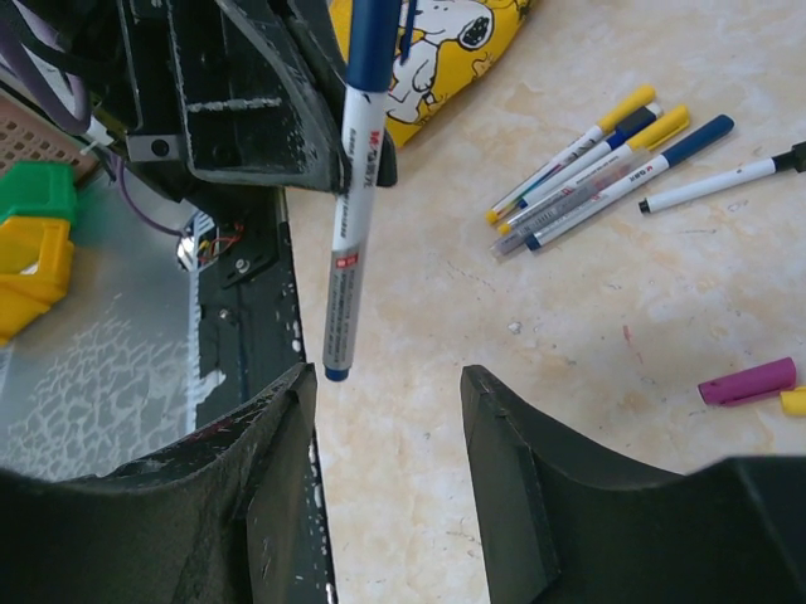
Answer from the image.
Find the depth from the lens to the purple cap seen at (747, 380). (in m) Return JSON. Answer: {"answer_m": 0.237}
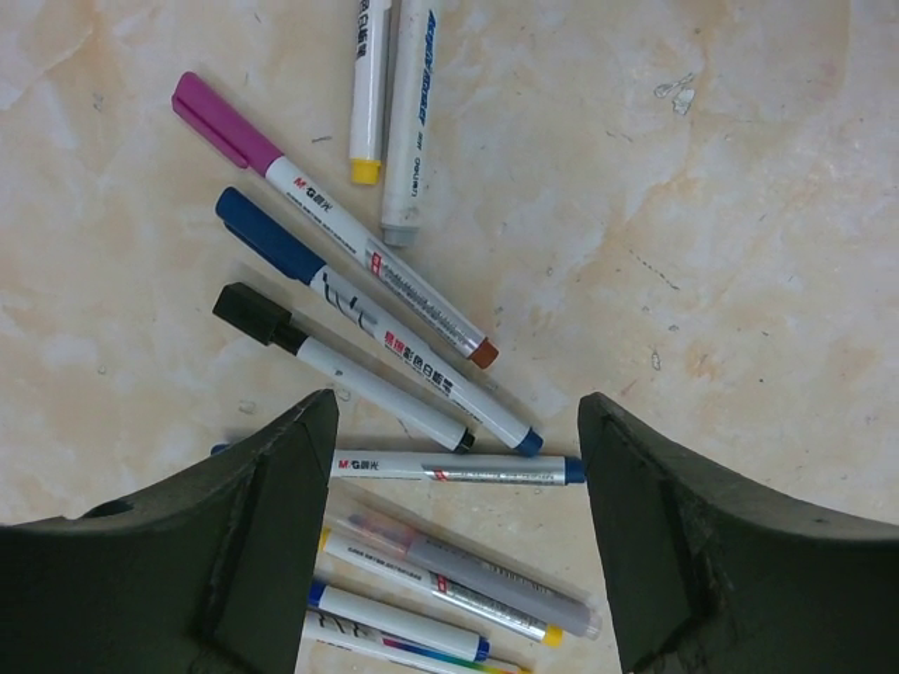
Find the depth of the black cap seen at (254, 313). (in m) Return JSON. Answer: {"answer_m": 0.192}
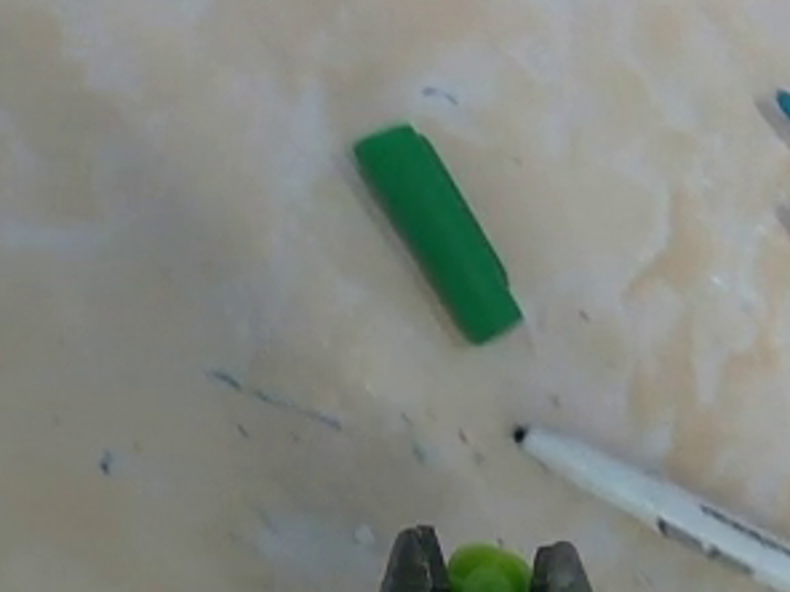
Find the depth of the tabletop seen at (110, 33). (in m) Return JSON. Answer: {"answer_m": 0.175}
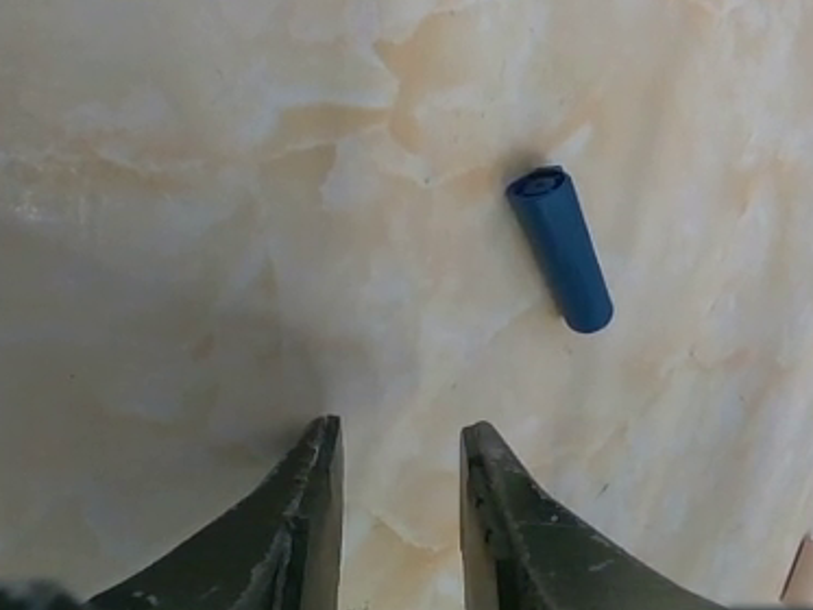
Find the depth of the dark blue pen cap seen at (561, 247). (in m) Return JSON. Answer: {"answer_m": 0.171}
